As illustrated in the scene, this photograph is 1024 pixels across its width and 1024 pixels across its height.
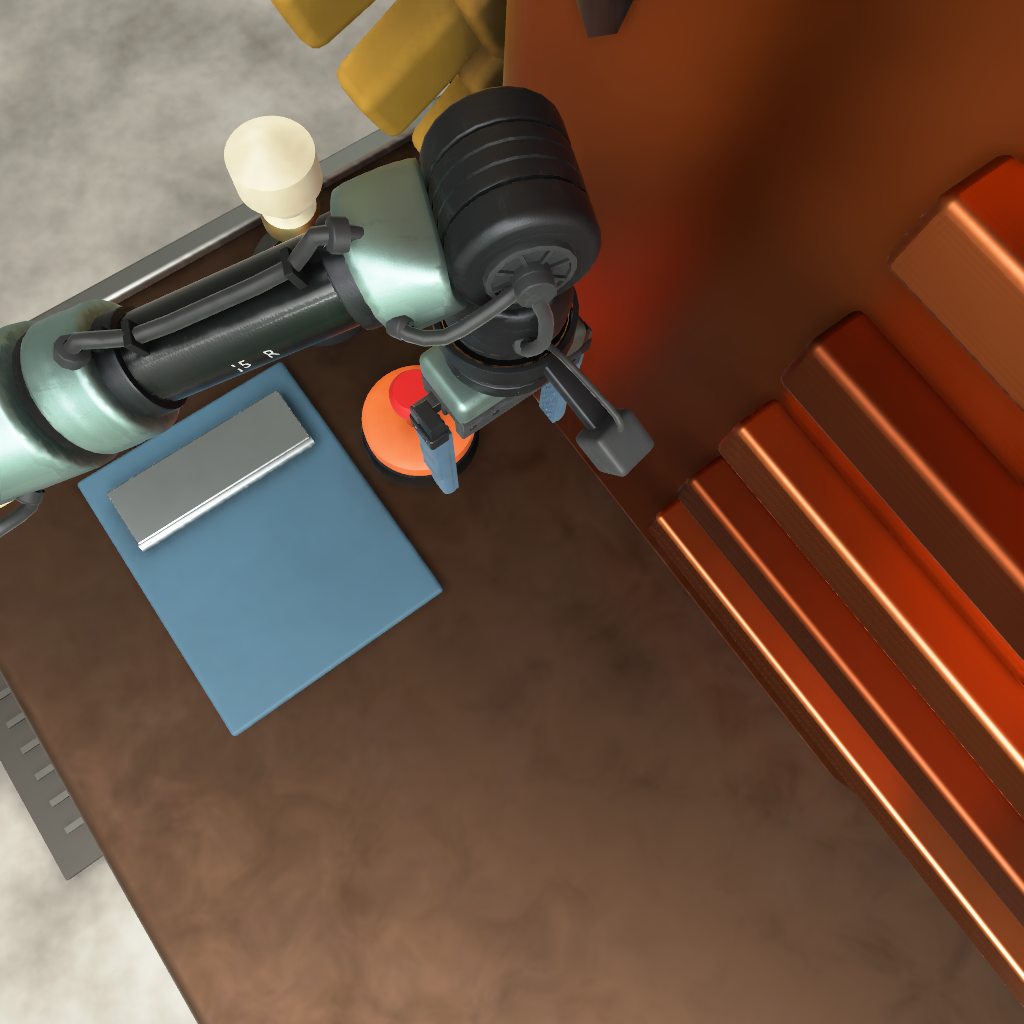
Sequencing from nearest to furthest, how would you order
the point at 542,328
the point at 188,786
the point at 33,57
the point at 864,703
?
the point at 542,328 < the point at 864,703 < the point at 188,786 < the point at 33,57

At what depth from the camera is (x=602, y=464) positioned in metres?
0.360

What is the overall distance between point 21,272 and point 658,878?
1.779m

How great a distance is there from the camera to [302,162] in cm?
57.0

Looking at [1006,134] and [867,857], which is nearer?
[1006,134]

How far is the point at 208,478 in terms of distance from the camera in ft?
2.290

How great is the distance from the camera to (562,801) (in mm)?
657

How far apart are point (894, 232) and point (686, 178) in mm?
107

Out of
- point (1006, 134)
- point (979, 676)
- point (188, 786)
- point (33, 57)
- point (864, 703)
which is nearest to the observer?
point (1006, 134)

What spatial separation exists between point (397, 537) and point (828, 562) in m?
0.421

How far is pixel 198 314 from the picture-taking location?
0.939 ft

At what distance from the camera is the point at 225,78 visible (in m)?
1.824

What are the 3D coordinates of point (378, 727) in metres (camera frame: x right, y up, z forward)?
(-0.117, -0.189, 0.665)

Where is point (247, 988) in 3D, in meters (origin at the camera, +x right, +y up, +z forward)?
(-0.212, -0.381, 0.608)

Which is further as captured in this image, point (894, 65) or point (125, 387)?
point (125, 387)

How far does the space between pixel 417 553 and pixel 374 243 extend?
17.85 inches

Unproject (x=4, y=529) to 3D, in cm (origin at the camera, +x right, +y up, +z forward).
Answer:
(-21.8, -0.8, 32.7)

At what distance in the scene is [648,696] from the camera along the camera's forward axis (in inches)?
26.93

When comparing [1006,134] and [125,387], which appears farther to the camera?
[125,387]

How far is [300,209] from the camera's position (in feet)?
1.957

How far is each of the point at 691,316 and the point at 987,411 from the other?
6.37 inches

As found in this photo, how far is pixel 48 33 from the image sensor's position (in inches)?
72.14

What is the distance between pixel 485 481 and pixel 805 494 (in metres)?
0.402
